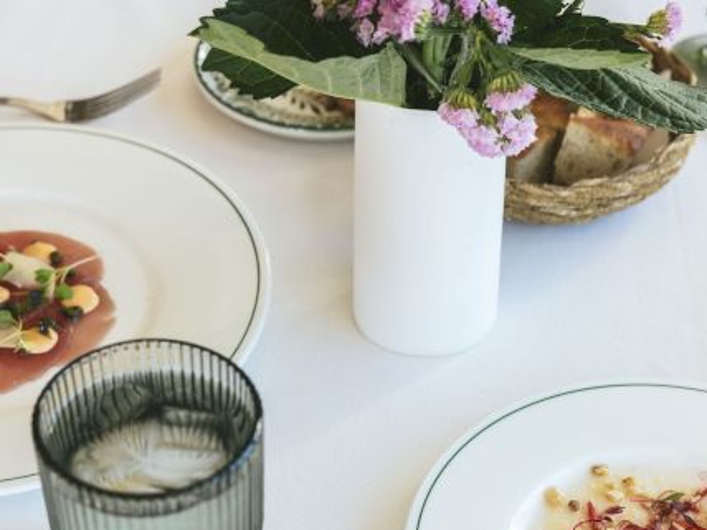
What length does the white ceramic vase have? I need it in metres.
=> 0.13 m
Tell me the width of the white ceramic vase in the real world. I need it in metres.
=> 0.08 m
